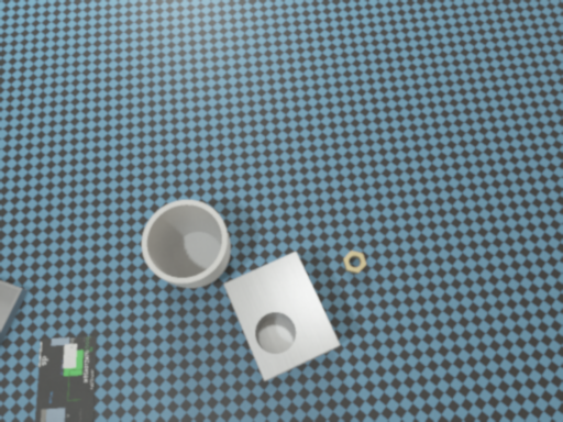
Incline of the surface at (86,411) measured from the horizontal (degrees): 0 deg
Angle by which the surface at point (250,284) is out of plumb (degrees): 90 deg
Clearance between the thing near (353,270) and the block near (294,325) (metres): 0.043 m
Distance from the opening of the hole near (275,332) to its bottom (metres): 0.044 m
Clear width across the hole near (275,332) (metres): 0.034 m
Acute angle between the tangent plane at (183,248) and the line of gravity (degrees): 89 deg
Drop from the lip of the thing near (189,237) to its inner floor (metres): 0.063 m
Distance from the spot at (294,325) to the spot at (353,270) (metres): 0.086 m
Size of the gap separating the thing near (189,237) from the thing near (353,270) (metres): 0.110 m
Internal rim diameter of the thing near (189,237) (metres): 0.066 m
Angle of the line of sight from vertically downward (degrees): 17 deg
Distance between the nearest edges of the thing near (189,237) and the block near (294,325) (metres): 0.014 m
